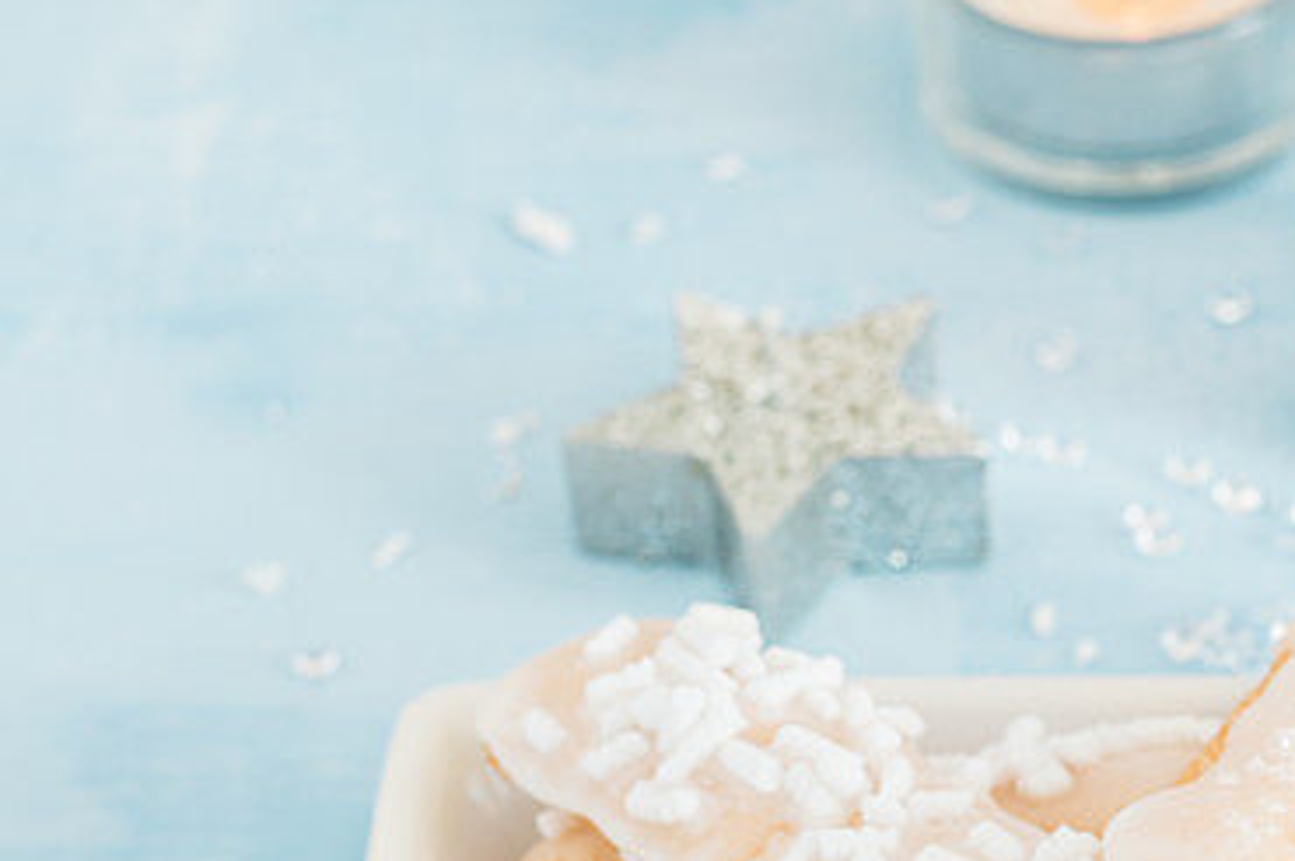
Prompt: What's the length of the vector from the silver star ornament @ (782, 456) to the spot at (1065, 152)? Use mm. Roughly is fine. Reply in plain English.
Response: About 71 millimetres apart.

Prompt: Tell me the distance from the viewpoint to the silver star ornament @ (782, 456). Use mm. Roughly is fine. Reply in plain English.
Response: Roughly 573 millimetres from the viewpoint.

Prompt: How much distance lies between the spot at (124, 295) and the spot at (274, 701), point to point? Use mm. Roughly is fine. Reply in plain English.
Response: Best guess: 69 millimetres.

